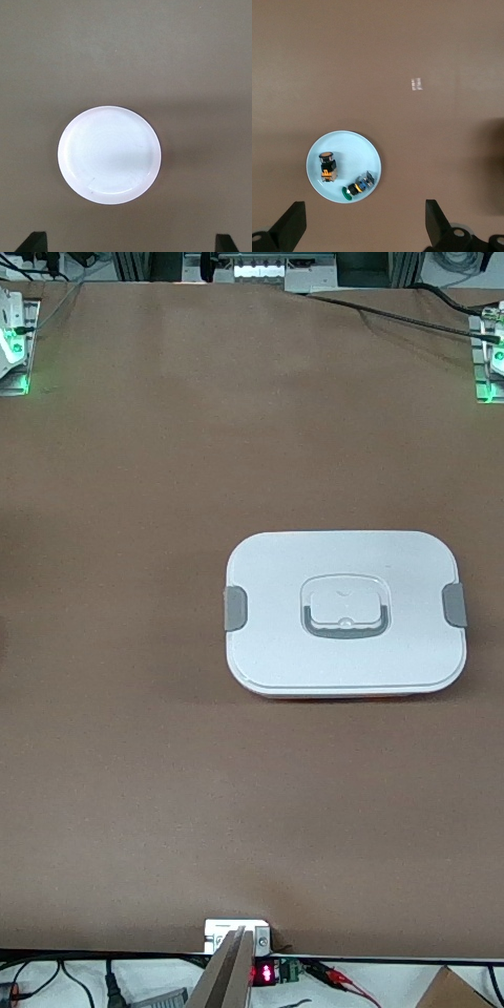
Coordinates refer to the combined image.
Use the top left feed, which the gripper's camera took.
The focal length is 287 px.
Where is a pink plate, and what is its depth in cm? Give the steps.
Position in the image: (109, 155)
Endpoints: (58, 155), (161, 155)
Size in the image = 161 - 58 = 103 px
Physical size ~ 18.7 cm
Depth = focal length * physical size / size in the image = 287 * 18.7 / 103 = 52.1 cm
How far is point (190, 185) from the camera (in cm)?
55.1
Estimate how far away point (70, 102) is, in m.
0.512
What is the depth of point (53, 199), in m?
0.548
